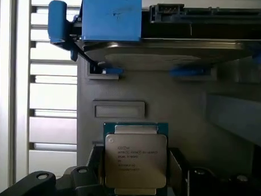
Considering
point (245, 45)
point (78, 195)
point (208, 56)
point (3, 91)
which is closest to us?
point (78, 195)

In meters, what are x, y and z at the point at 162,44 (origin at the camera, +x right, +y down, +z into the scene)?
(0.014, -0.025, 0.103)

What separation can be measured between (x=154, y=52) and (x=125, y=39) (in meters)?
0.031

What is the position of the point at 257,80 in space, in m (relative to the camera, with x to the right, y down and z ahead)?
(0.121, -0.016, 0.219)

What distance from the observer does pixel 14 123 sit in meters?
0.255

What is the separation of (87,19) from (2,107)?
0.206 metres

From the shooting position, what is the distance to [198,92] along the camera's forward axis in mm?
251

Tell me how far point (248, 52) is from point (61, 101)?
0.195 meters

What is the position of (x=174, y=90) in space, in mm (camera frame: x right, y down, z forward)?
(48, -9, 250)

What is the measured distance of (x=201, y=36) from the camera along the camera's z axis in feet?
0.332

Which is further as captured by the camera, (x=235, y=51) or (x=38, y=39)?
(x=38, y=39)

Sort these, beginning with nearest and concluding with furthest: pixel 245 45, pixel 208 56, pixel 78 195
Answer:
pixel 78 195 → pixel 245 45 → pixel 208 56

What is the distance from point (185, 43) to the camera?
10.4cm

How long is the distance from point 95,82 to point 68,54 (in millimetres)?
44

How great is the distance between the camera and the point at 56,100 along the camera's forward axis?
253 millimetres

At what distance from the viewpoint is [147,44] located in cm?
10.2

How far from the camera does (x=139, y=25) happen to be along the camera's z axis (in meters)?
0.094

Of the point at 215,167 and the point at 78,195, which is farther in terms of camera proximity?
the point at 215,167

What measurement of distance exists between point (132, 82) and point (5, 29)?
0.155 m

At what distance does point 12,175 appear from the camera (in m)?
0.258

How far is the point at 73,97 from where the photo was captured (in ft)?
0.828

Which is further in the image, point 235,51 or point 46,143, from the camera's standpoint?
point 46,143

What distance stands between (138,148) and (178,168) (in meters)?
0.028
